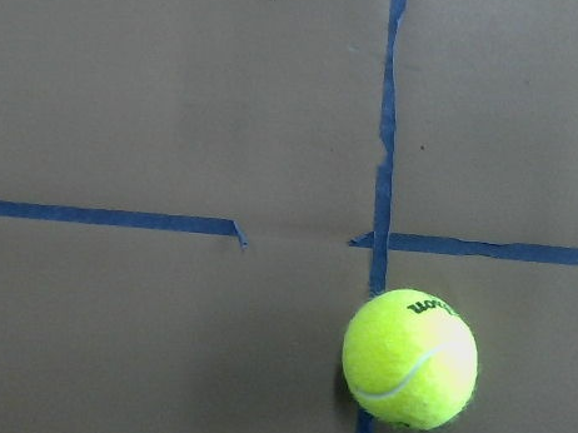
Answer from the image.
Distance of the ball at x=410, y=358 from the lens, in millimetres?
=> about 273 millimetres
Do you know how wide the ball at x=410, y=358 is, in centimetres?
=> about 6.7 centimetres
